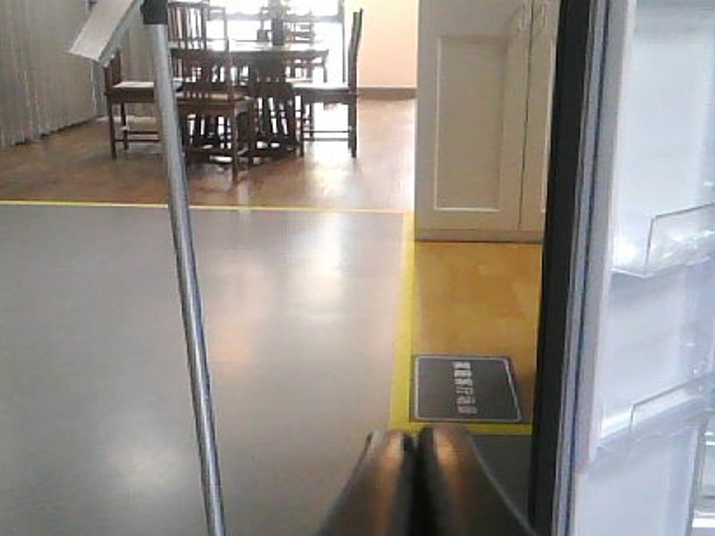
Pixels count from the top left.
Operator: how far away is the point at (665, 306) from the camera in this shot
Robot: Roughly 1.29 m
Operator: dist the point at (663, 140) to the point at (665, 306)?
Robot: Roughly 0.26 m
Operator: 3.4 m: is the point at (118, 383) farther than that from the camera? True or false?
Robot: False
Operator: As seen in the photo, which lies farther from the camera: the point at (458, 280) or the point at (714, 229)?
Robot: The point at (458, 280)
Operator: Could you check which is nearer to the camera, the point at (546, 292) or the point at (479, 419)?
Robot: The point at (546, 292)
Operator: dist the point at (714, 229) to the point at (458, 280)?
Robot: Roughly 2.17 m
Operator: distance the point at (118, 383) and the point at (479, 419)
Robot: Roughly 1.02 m
